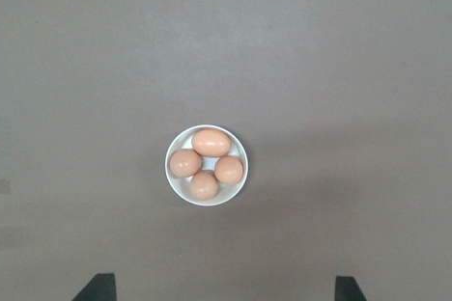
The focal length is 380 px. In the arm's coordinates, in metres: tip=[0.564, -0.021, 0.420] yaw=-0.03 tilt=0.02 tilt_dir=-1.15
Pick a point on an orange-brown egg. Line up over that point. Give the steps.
Orange-brown egg: at (228, 168)
Going straight down, the gripper lands at: (240, 153)
Offset right in the picture ~ -0.018 m
Offset up in the picture ~ -0.021 m
Picture right, in the arm's axes = (cos(yaw), sin(yaw)) = (cos(-0.03), sin(-0.03)) = (1.000, -0.030)
Picture up, in the arm's axes = (-sin(yaw), cos(yaw)) = (0.030, 1.000)
Move = offset right * picture right + offset up * picture up = -0.018 * (1.000, -0.030) + (-0.021) * (0.030, 1.000) = (-0.019, -0.020) m
Target = tip + move = (0.564, -0.021) + (-0.019, -0.020) = (0.545, -0.041) m
Length of the move = sqrt((-0.019)**2 + (-0.020)**2) = 0.028 m
Lined up before moving (within 0.02 m)? 0.028 >= 0.02, so no
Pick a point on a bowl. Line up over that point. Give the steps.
Bowl: at (181, 185)
Going straight down, the gripper lands at: (240, 153)
Offset right in the picture ~ -0.090 m
Offset up in the picture ~ -0.048 m
Picture right, in the arm's axes = (cos(yaw), sin(yaw)) = (cos(-0.03), sin(-0.03)) = (1.000, -0.030)
Picture up, in the arm's axes = (-sin(yaw), cos(yaw)) = (0.030, 1.000)
Move = offset right * picture right + offset up * picture up = -0.090 * (1.000, -0.030) + (-0.048) * (0.030, 1.000) = (-0.091, -0.045) m
Target = tip + move = (0.564, -0.021) + (-0.091, -0.045) = (0.473, -0.066) m
Length of the move = sqrt((-0.091)**2 + (-0.045)**2) = 0.102 m
Lined up before moving (within 0.02 m)? 0.102 >= 0.02, so no
